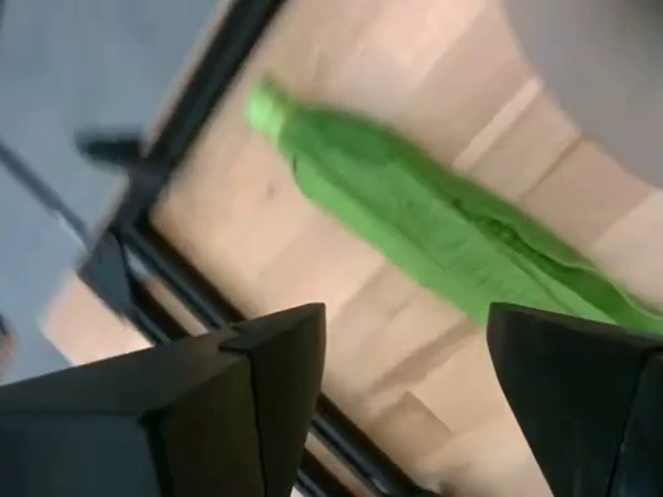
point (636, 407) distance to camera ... 6.3 centimetres.
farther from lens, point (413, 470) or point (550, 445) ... Point (413, 470).
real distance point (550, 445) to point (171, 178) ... 31.8 centimetres.
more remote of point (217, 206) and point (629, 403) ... Point (217, 206).
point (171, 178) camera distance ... 34.2 centimetres.
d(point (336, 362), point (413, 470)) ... 9.4 centimetres.
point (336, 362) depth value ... 32.1 centimetres.
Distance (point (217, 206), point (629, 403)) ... 30.5 centimetres.
